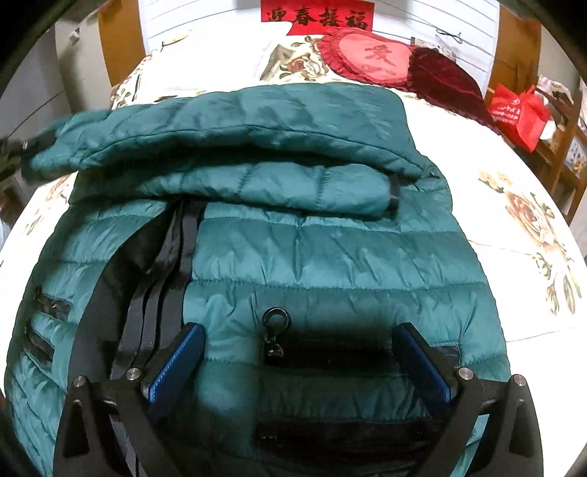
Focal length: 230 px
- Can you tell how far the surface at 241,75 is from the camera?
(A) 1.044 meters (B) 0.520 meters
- (B) 0.520 meters
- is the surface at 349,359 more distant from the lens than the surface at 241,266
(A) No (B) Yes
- (A) No
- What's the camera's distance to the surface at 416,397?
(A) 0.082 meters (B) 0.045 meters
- (A) 0.082 meters
